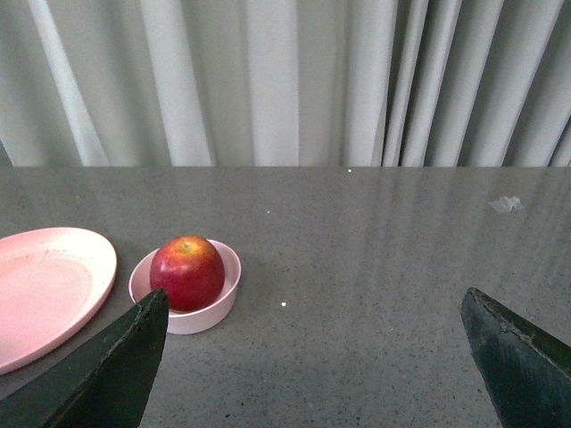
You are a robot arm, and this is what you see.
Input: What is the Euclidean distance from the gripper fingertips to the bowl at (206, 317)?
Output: 28.6 cm.
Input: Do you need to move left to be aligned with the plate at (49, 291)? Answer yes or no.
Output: Yes.
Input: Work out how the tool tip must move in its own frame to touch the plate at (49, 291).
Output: Left by 29.2 cm, then down by 21.7 cm, then forward by 24.4 cm.
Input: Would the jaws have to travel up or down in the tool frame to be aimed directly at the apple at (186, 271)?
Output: Down.
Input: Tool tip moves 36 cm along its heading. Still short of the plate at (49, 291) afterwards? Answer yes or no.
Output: No.
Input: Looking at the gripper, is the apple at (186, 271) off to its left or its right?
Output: Left.
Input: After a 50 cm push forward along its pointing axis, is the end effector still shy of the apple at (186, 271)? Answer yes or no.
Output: No.
